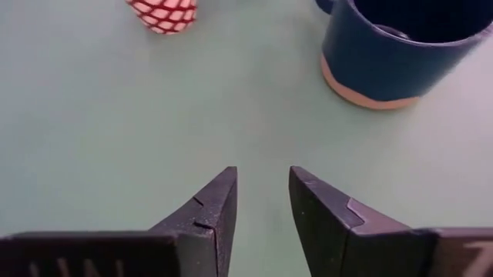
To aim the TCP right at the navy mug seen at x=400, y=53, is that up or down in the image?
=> Up
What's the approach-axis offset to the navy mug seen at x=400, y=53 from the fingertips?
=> 3.1 in
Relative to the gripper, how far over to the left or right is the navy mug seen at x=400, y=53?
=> Right 3.6 in
